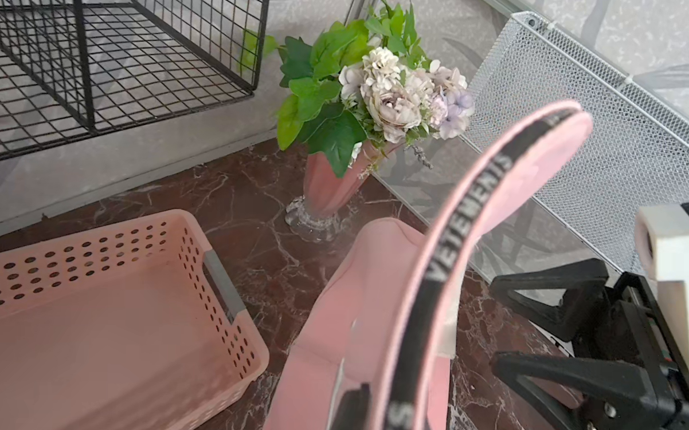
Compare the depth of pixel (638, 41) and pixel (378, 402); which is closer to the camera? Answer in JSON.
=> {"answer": "pixel (378, 402)"}
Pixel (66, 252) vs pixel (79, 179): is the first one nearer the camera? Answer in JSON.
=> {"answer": true}
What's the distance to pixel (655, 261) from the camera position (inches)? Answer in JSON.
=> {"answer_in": 7.3}
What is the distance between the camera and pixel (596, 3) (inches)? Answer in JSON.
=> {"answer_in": 20.1}
